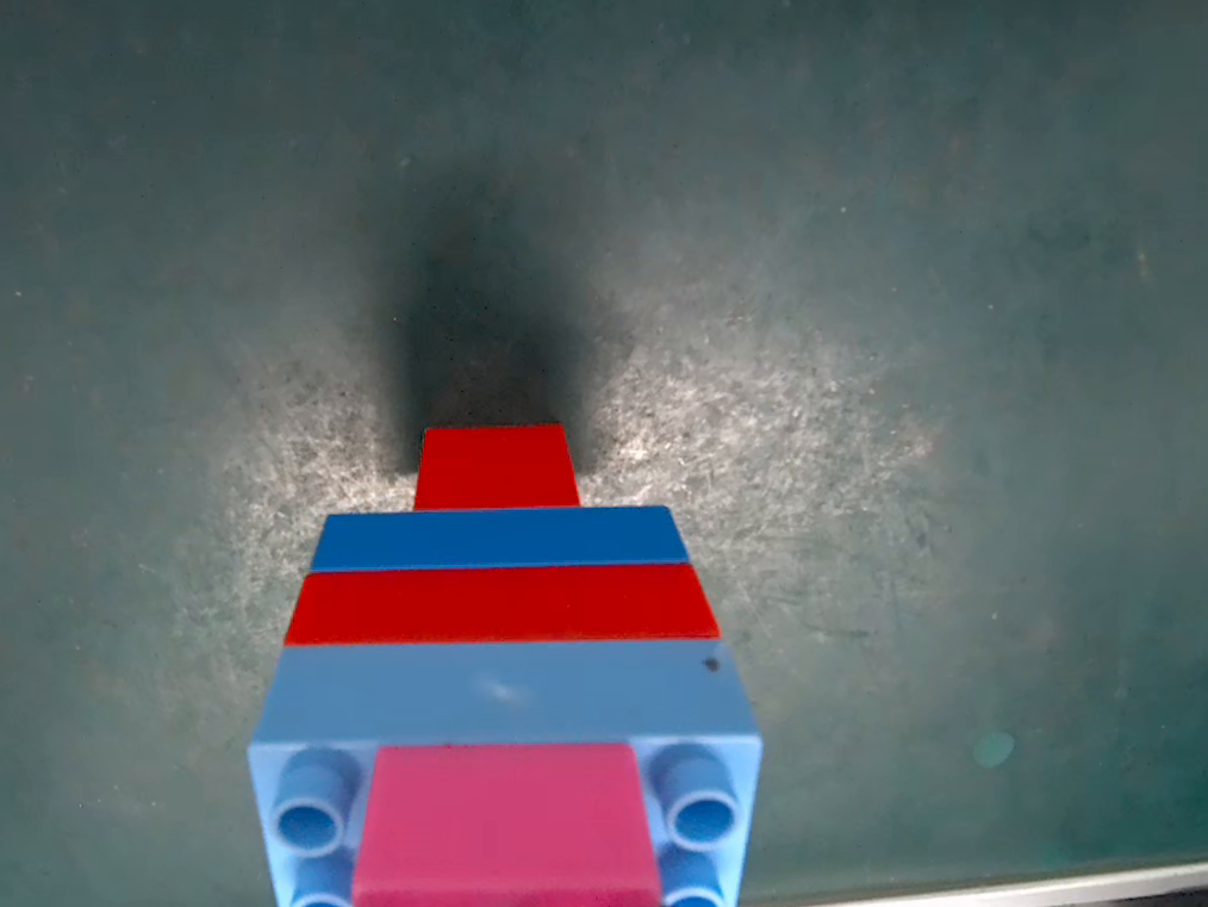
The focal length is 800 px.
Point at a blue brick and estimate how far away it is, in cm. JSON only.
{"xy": [456, 535], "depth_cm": 12.3}
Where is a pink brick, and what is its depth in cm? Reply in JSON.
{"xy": [504, 893], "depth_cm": 7.6}
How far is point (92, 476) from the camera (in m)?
0.181
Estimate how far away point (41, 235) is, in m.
0.158
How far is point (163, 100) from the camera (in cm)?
14.8
